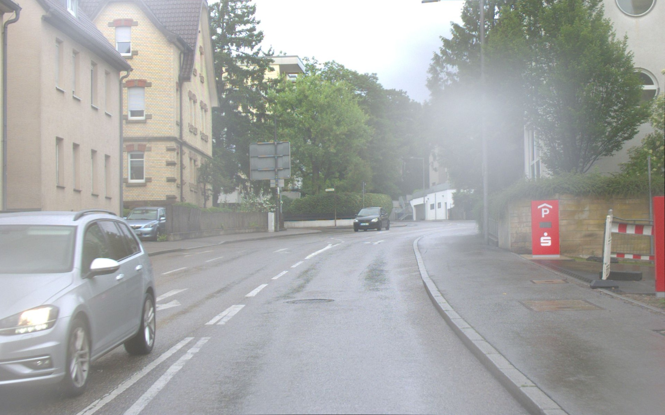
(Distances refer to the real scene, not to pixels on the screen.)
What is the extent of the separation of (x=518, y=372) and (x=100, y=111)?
32107 millimetres

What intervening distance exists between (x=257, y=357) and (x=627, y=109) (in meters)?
23.8

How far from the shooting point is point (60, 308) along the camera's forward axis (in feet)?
29.7

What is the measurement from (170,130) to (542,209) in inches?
1229

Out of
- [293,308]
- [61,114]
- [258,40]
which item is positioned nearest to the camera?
[293,308]

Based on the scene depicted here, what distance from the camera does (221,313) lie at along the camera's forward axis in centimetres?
1667

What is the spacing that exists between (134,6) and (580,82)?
30834mm

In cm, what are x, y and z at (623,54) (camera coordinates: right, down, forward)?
(796, -403, 3223)

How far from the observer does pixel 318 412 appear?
815 cm

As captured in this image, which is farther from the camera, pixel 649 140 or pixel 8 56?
pixel 649 140

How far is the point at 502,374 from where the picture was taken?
1008cm

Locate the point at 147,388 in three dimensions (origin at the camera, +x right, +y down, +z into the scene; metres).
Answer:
(-1.53, 1.54, 9.93)

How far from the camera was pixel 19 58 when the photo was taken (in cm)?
3471

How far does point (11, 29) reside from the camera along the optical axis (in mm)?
31070

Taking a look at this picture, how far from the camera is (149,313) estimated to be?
1166 centimetres

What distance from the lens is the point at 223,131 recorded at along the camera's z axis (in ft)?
258

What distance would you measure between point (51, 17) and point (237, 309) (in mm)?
19999

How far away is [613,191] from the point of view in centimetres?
3021

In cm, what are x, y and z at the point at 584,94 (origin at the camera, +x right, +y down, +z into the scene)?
(680, -291, 3179)

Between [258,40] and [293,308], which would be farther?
[258,40]

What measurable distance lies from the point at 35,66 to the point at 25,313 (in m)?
26.9

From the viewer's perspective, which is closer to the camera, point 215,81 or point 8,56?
point 8,56

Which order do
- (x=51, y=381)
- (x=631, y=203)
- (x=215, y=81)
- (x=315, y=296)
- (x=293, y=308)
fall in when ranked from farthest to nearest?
(x=215, y=81)
(x=631, y=203)
(x=315, y=296)
(x=293, y=308)
(x=51, y=381)
